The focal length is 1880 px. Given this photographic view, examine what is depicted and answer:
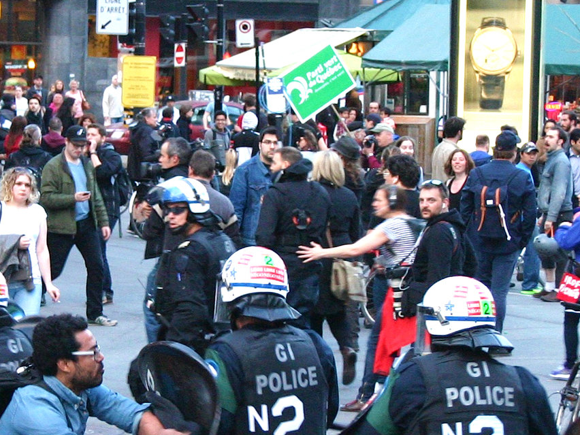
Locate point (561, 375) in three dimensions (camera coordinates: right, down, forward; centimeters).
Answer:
(215, 125, 1495)

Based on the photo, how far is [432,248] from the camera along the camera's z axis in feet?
41.6

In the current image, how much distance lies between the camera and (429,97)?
137 ft

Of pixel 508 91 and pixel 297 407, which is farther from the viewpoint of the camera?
pixel 508 91

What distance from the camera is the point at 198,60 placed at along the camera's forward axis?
5287 centimetres

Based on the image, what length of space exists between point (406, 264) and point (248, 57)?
86.3 ft

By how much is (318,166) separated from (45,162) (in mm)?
4602

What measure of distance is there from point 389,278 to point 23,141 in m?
6.76

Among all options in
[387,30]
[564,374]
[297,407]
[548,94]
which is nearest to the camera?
[297,407]

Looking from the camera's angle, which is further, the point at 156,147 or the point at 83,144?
the point at 156,147

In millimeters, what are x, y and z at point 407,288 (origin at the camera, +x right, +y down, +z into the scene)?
(772, 472, 12437)

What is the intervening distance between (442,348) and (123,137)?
27.2 meters

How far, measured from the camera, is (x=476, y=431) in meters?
6.18

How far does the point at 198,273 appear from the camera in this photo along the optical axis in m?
11.3

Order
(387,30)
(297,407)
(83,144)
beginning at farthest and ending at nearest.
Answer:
(387,30) → (83,144) → (297,407)

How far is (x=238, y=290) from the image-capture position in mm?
6858

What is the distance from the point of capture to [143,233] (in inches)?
889

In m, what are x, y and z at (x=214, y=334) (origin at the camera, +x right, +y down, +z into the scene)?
(-0.46, 0.71, 11.40)

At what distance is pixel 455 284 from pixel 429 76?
35.9 m

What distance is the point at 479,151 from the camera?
68.5 ft

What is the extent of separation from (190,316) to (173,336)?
18 centimetres

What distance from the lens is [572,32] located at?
39001 millimetres
